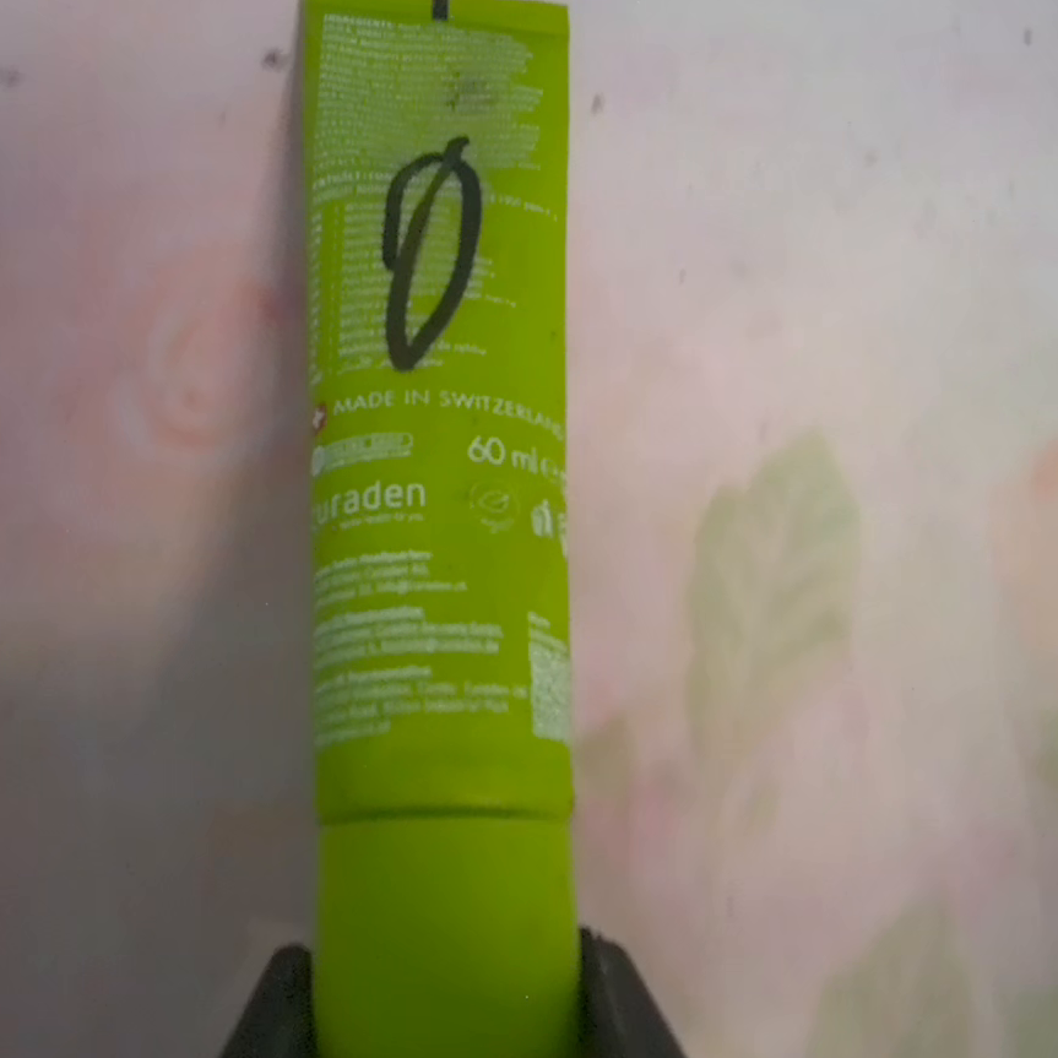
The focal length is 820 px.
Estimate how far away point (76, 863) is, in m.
0.110
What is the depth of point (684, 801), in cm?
12.3
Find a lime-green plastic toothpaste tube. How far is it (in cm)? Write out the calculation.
Position in the image: (438, 466)
Edge pixels: (310, 535), (565, 530)
Apparent size = sqrt((565 - 310)^2 + (535 - 530)^2) = 255 px
Actual size: about 3.1 cm
Distance = focal length * actual size / apparent size = 820 * 3.1 / 255 = 10.0 cm
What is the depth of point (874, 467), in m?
0.138
